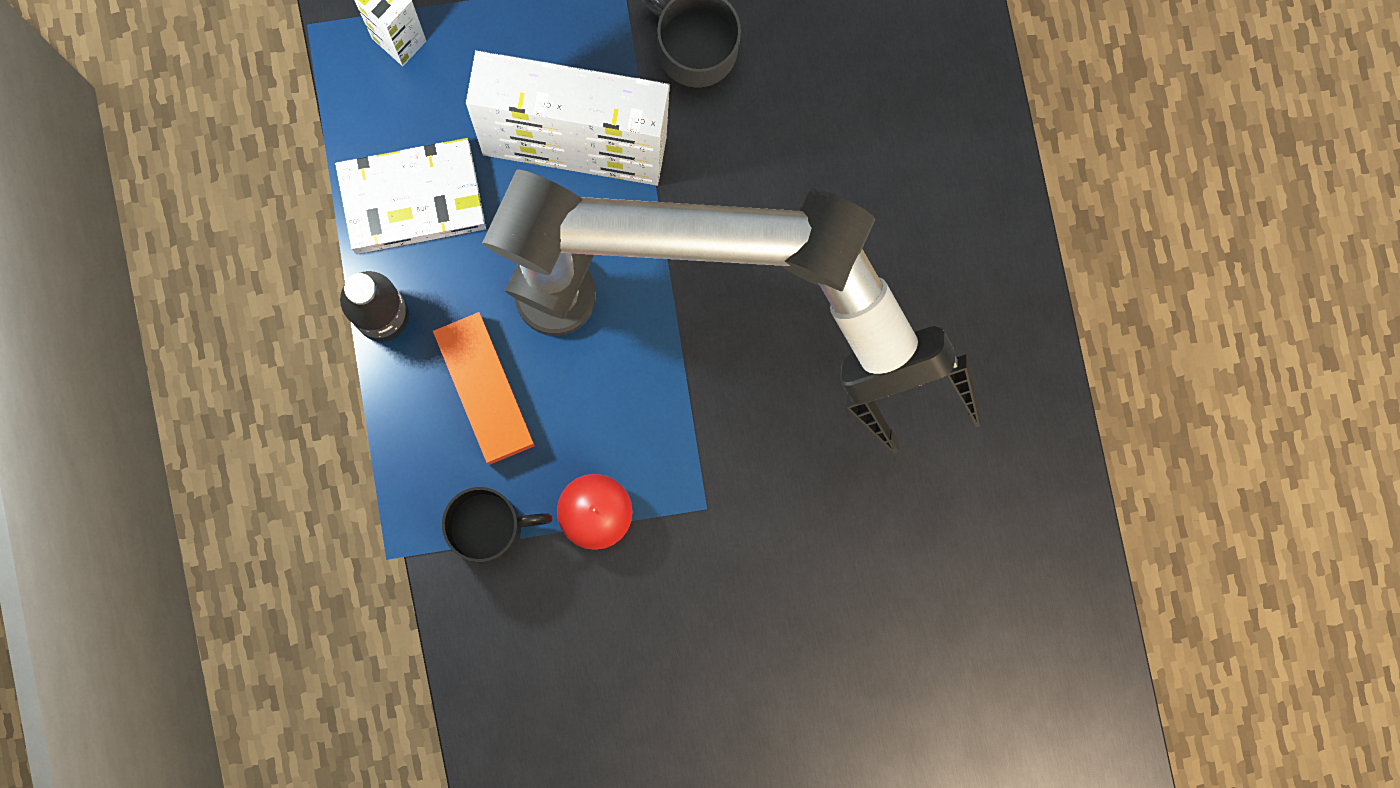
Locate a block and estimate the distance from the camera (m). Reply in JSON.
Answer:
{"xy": [483, 388], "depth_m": 2.837}

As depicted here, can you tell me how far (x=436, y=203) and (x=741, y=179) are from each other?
13.37 inches

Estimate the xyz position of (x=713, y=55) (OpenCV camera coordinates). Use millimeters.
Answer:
(15, -377, 2917)

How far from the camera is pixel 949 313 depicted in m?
2.90

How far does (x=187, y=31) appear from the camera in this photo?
3.62 meters

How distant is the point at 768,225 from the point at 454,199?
22.41 inches

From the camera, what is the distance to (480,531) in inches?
112.67

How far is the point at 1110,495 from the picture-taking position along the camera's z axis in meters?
2.89

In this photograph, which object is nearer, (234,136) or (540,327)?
(540,327)

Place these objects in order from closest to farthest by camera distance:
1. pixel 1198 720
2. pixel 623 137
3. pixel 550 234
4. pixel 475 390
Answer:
pixel 550 234 → pixel 623 137 → pixel 475 390 → pixel 1198 720

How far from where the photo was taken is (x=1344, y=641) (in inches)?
141.28

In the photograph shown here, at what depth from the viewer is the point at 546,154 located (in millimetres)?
2826

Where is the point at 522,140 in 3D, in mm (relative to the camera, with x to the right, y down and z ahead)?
(-188, -268, 2766)

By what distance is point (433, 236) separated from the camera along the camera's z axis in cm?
287.2

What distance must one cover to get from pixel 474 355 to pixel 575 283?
211 mm

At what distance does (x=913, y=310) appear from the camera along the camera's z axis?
2.90m

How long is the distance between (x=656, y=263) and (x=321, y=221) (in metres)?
0.86

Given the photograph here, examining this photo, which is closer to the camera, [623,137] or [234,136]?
[623,137]
